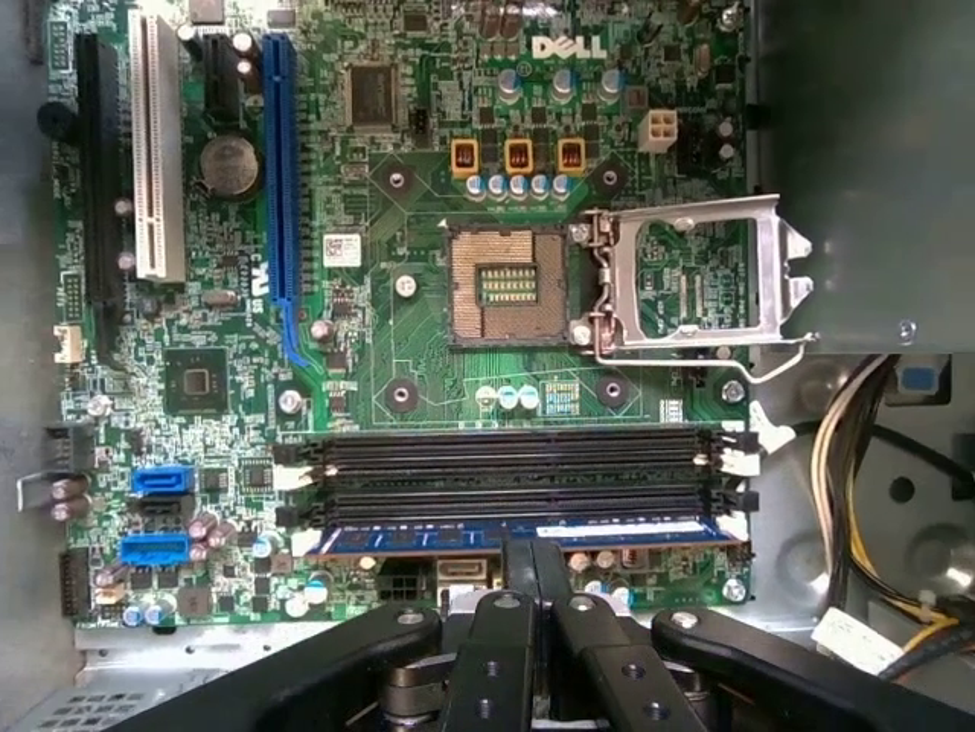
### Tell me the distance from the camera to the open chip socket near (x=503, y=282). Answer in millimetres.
Around 211 millimeters.

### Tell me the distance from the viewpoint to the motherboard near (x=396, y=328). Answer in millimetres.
Around 211 millimeters.

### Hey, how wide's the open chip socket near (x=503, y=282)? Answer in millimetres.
Around 39 millimeters.

